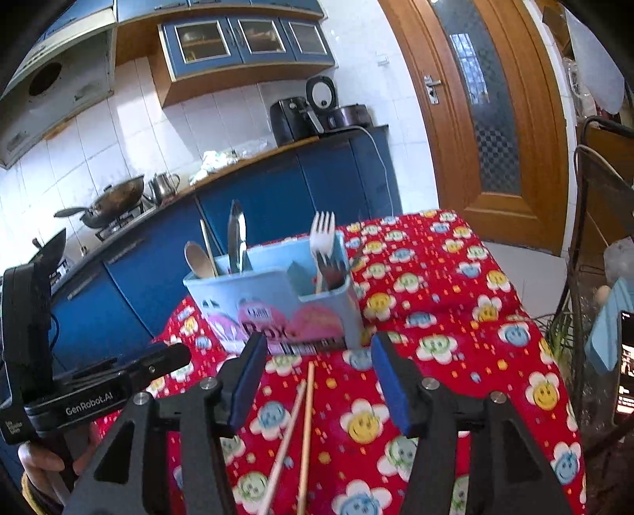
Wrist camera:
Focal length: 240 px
**Tell me the distance from the camera to the spot at (300,411). Report lengths in centimeters. Roughly is fine. Return JSON.**
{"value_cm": 19}

**Give me the depth of the spot at (433,402). Report lengths in centimeters. Roughly is fine. Return JSON.**
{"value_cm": 6}

**closest to cam between the spot at (401,176) and the spot at (287,368)? Return JSON.**
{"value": "spot at (287,368)"}

**Who's farther from the camera here, the spot at (169,340) or the spot at (456,271)? Return JSON.**
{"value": "spot at (169,340)"}

**Let me know the depth of the spot at (447,294). Report lengths in centimeters. Roughly is fine. Return JSON.**
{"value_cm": 26}

